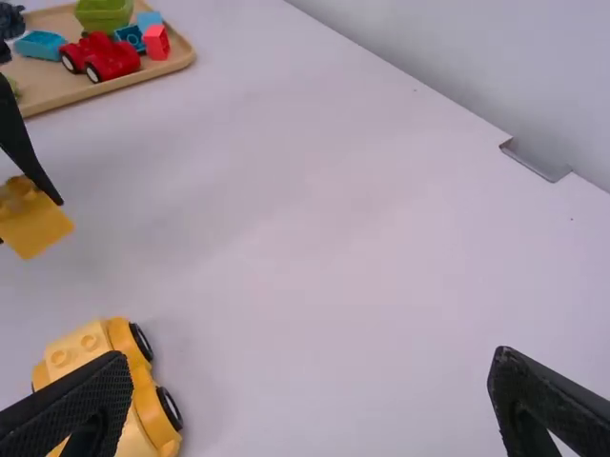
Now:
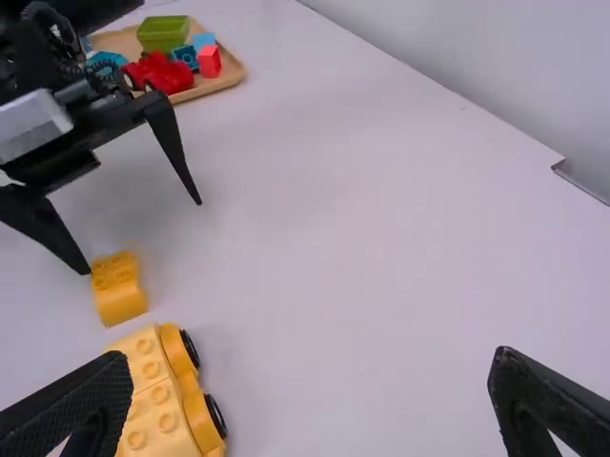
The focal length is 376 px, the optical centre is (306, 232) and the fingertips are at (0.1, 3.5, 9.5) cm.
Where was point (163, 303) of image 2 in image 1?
[103, 294]
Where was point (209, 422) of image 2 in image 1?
[162, 415]
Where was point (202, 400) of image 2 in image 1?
[154, 393]
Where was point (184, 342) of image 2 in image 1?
[134, 335]
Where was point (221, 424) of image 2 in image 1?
[176, 416]
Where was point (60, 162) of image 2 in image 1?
out of view
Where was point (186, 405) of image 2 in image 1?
[136, 399]
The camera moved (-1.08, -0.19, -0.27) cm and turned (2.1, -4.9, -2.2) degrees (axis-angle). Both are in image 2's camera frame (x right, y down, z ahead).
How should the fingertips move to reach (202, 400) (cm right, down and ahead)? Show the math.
In image 1: (154, 393)
Lens distortion: small
Corrected for the turn = (154, 393) rotated by (-2.1, 4.9, 2.2) degrees = (182, 399)
Disparity in x = 182 - 202 = -20 px
Pixels from centre = 182 - 306 = -124 px
Depth = (focal length × move right - pixels from centre × move ahead) / disparity = (376 × (-1.08) - (-124) × (-0.27)) / (-20) = (-406.08 - 33.48) / (-20) = -439.56 / (-20) = 22.0 cm
Right of the camera = (x - centre x) × depth / focal length = (202 - 306) × 22.0 / 376 = -6.1 cm
Down from the camera = (y - centre y) × depth / focal length = (400 - 232) × 22.0 / 376 = 9.8 cm
Offset = (right, down, depth) - fingertips = (-6.1, 9.8, 22.0) - (0.1, 3.5, 9.5) = (-6.2, 6.3, 12.5) cm
Between the fingers? no
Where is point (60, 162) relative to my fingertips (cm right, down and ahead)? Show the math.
In image 1: out of view, so can't triangulate
Estimated depth ≈ 25.7 cm
Right of the camera ≈ -17.1 cm
Down from the camera ≈ -4.9 cm
Offset = (right, down, depth) - fingertips = (-17.1, -4.9, 25.7) - (0.1, 3.5, 9.5) = (-17.2, -8.4, 16.2) cm
Between the fingers? no
